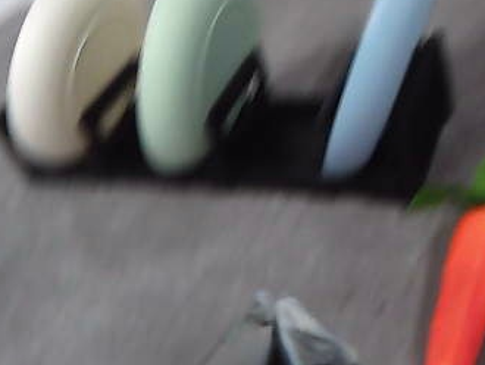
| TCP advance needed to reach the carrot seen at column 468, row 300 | 21.7 centimeters |
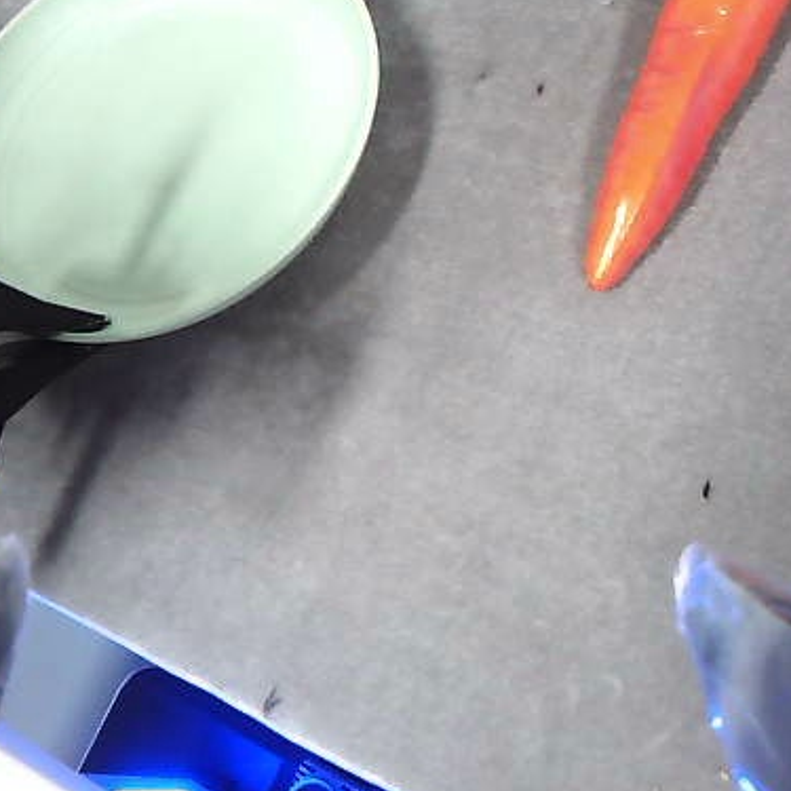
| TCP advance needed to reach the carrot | 22.0 centimeters |
